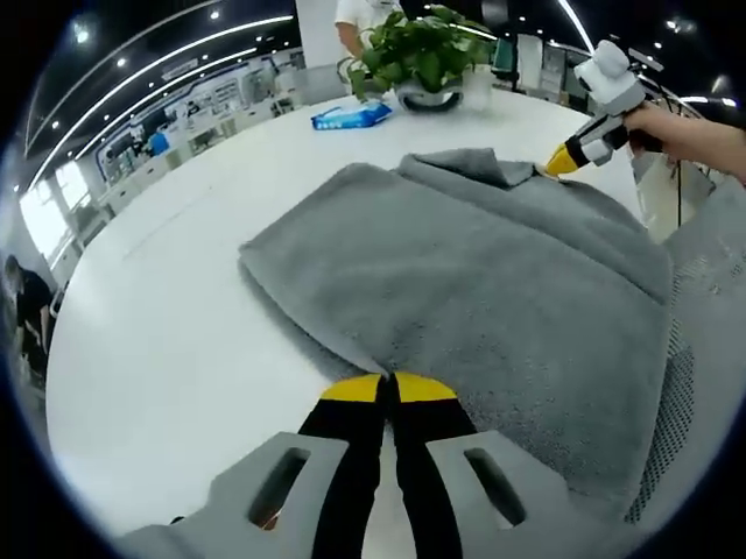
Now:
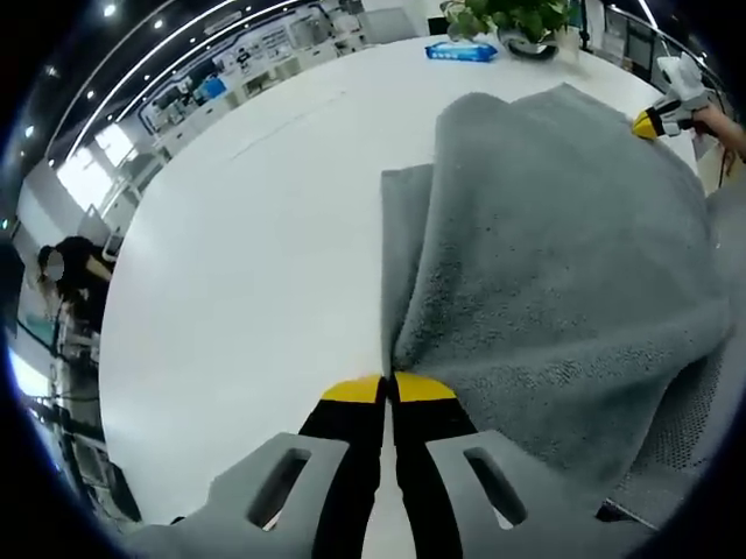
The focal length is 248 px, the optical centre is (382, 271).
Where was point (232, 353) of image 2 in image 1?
out of view
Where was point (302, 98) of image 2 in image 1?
[186, 191]
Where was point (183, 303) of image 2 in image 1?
[83, 410]
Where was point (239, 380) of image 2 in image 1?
out of view
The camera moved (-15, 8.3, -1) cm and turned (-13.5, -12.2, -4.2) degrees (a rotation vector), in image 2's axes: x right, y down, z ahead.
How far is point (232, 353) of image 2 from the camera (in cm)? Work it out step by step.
Same point in image 1: out of view, so can't triangulate
Depth ≈ 15.4 cm
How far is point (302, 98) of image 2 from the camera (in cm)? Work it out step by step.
Same point in image 1: (186, 191)
Lens distortion: too large to triangulate
Depth ≈ 43.6 cm
